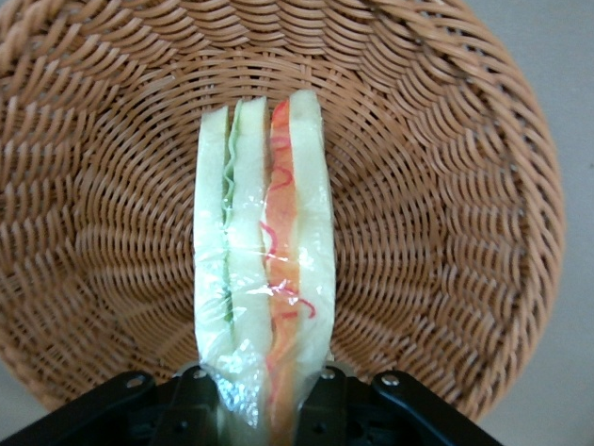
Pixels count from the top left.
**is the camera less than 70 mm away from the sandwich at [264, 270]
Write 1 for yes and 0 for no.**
0

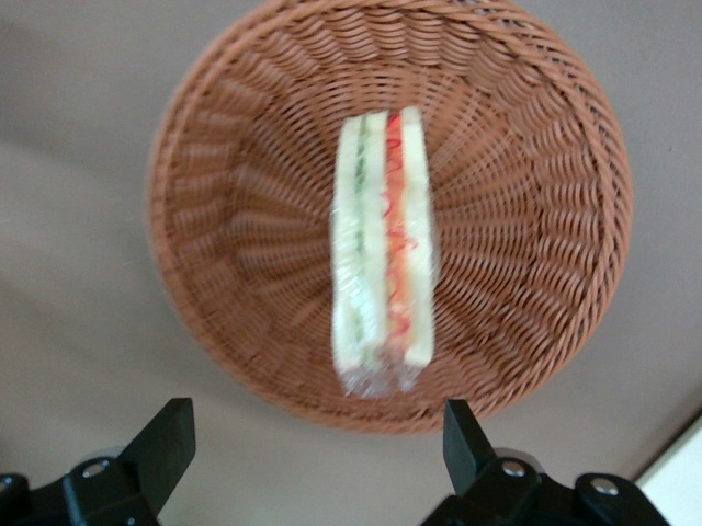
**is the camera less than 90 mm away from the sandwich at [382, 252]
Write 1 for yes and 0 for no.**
0

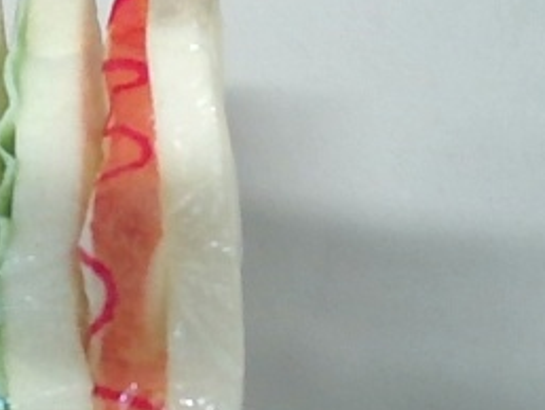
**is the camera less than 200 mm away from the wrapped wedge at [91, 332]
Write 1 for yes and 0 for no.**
1

